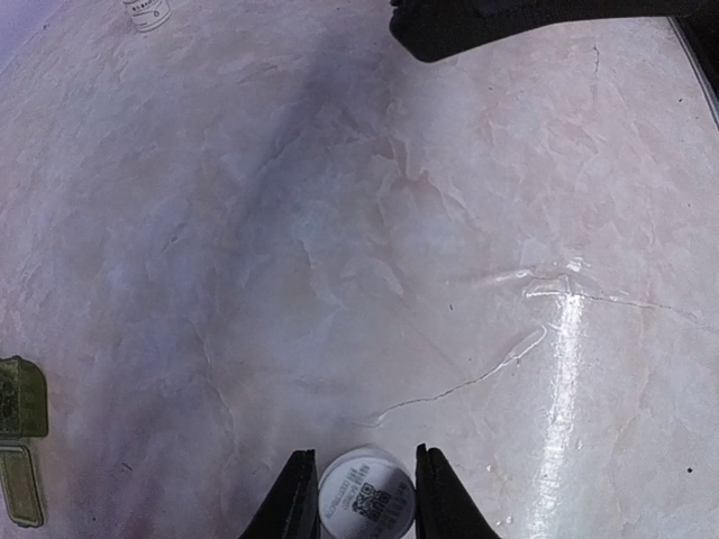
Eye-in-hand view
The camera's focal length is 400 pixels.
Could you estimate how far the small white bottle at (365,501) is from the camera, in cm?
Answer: 8.6 centimeters
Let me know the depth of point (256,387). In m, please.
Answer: 0.148 meters
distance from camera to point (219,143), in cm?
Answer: 19.8 centimeters
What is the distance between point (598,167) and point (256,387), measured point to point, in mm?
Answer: 193 millimeters
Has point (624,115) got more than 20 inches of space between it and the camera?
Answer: No
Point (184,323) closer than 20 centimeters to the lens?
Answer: Yes
